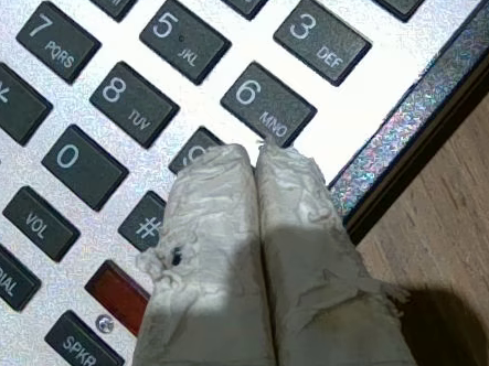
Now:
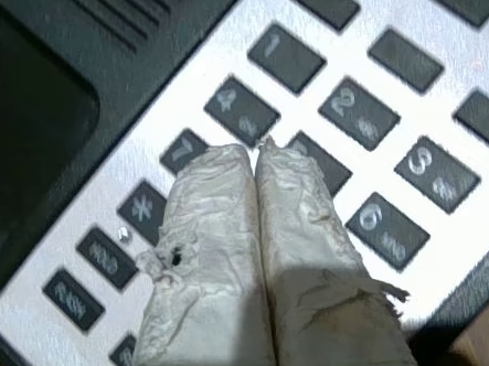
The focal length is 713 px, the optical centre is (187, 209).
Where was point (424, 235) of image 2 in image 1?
[309, 109]
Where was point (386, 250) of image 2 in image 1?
[265, 128]
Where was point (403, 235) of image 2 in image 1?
[285, 110]
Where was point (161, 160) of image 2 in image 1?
[18, 38]
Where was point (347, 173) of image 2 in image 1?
[224, 43]
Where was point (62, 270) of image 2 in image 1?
out of view
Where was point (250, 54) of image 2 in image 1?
out of view
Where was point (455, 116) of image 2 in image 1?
out of view
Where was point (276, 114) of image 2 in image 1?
out of view
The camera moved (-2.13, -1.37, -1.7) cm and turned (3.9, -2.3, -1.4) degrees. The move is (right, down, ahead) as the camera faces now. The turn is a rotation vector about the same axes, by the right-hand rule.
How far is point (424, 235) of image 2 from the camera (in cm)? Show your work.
In image 1: (309, 109)
Lens distortion: small
Without the rotation = (309, 109) rotated by (-3.9, 2.3, 1.4) degrees = (340, 161)
Parallax in x = 340 − 424 = -84 px
Pixels from centre = 340 − 187 = 153 px
Depth = (focal length × move right − pixels from centre × move ahead) / parallax = (713 × (-2.13) − 153 × (-1.7)) / (-84) = (-1518.69 − (-260.1)) / (-84) = -1258.59 / (-84) = 15.0 cm
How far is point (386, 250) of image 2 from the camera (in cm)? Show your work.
In image 1: (265, 128)
Lens distortion: small
Without the rotation = (265, 128) rotated by (-3.9, 2.3, 1.4) degrees = (295, 179)
Parallax in x = 295 − 386 = -91 px
Pixels from centre = 295 − 187 = 108 px
Depth = (focal length × move right − pixels from centre × move ahead) / parallax = (713 × (-2.13) − 108 × (-1.7)) / (-91) = (-1518.69 − (-183.6)) / (-91) = -1335.09 / (-91) = 14.7 cm
